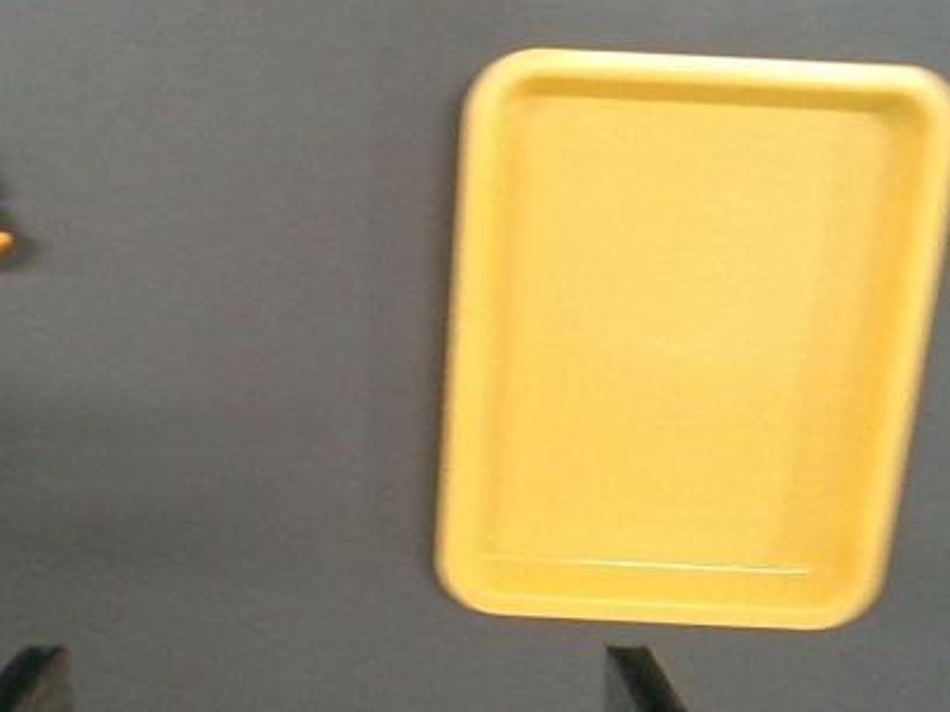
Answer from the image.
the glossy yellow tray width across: 0.266 m
